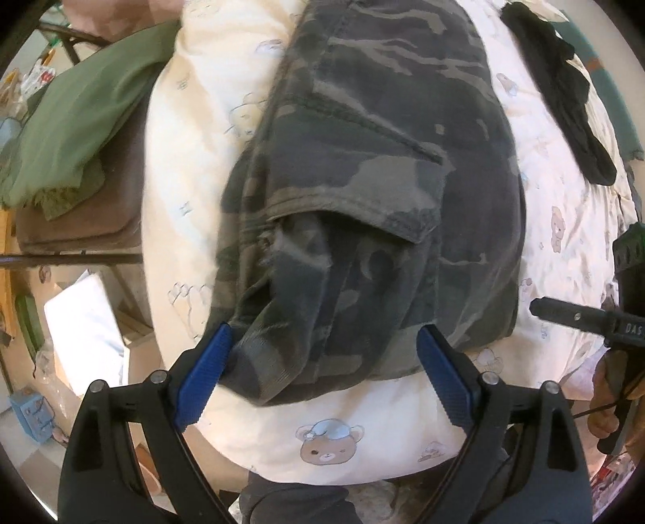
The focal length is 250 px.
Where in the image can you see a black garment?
[564,93]

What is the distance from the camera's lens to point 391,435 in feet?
0.609

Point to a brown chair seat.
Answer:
(76, 225)

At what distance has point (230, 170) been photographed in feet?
0.535

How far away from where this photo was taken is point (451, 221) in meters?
0.170

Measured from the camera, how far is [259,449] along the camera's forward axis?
0.166m

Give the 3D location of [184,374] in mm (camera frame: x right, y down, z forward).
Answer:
(-49, 40, 72)

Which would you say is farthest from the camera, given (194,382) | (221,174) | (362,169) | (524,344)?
(524,344)

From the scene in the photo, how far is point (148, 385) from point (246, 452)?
0.162m

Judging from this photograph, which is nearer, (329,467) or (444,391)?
(444,391)

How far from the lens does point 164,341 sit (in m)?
0.162

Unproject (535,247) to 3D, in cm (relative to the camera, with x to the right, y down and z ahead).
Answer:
(28.5, -2.1, 23.9)

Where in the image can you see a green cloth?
(84, 117)

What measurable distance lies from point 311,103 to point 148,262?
164mm

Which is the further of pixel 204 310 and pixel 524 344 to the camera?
pixel 524 344

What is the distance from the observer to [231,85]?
0.528 ft

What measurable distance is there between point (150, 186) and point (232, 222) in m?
0.089

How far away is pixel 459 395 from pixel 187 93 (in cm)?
27.4

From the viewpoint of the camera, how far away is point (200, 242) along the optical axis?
0.529 feet

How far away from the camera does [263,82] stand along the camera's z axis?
0.536ft
